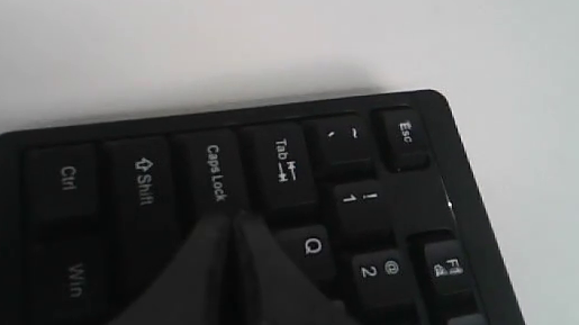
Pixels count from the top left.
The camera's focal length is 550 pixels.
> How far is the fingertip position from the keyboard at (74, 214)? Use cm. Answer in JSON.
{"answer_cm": 4.3}
